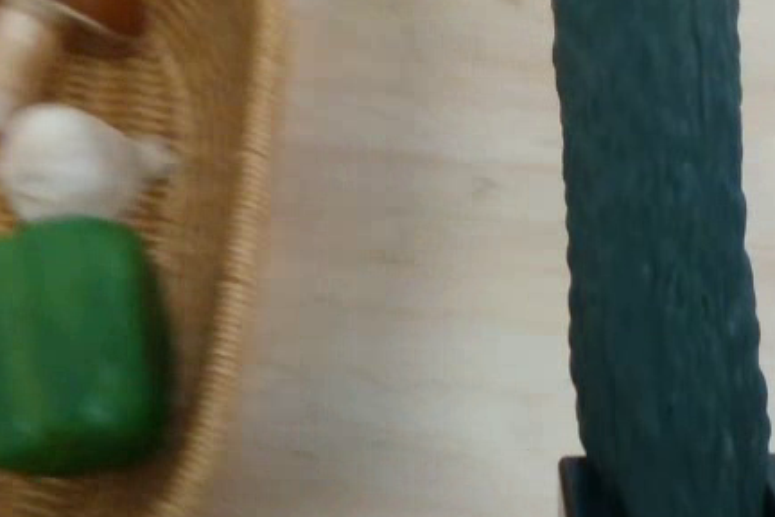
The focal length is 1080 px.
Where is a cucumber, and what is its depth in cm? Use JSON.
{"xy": [662, 306], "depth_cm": 16.8}
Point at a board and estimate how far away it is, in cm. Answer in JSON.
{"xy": [413, 359], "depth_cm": 41.9}
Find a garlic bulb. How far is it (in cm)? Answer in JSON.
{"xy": [61, 158], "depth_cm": 38.1}
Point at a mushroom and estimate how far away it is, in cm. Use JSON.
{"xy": [34, 17], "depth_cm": 40.2}
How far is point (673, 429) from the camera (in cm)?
16.8
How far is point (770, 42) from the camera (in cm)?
46.6
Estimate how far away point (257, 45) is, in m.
0.370
